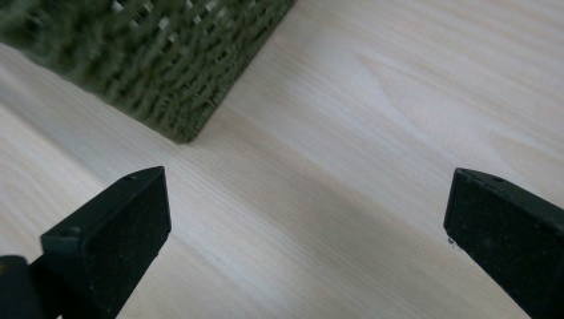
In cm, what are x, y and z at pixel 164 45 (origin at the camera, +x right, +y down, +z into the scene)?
(-4.8, -4.6, 11.7)

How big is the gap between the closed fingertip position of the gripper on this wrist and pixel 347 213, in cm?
6.0

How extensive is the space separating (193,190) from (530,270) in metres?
0.155

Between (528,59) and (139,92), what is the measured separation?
204mm

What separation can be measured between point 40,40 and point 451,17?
198 millimetres

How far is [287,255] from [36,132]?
190 mm

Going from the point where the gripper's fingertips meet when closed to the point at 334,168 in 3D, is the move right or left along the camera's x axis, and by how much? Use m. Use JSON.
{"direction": "right", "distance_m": 0.021}

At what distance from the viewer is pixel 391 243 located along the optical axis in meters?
0.155

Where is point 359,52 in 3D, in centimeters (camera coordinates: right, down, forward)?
(4.8, -6.5, 17.5)

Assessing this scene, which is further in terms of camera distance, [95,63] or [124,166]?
[124,166]

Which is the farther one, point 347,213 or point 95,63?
point 347,213

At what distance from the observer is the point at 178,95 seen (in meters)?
0.144

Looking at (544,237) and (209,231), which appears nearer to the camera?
(544,237)

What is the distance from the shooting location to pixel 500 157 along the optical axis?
154 millimetres

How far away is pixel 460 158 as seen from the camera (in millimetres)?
157

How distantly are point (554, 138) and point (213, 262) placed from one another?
197 mm

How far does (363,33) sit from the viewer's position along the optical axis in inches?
6.97

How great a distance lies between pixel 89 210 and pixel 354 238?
0.129 m

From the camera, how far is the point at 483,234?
0.255 feet

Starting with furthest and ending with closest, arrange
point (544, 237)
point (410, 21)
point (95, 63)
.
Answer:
point (410, 21), point (95, 63), point (544, 237)

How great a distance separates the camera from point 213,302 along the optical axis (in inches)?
6.38

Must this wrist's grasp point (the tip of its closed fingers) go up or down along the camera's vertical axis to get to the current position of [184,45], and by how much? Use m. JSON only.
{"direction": "up", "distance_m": 0.057}

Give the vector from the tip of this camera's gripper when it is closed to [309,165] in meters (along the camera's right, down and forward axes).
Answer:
(0.007, -0.003, 0.055)

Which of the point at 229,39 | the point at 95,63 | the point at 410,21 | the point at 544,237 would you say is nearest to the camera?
the point at 544,237

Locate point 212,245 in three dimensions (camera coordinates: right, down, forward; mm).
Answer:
(-40, 50, 168)

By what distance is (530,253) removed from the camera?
0.213ft

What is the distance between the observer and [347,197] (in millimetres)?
162
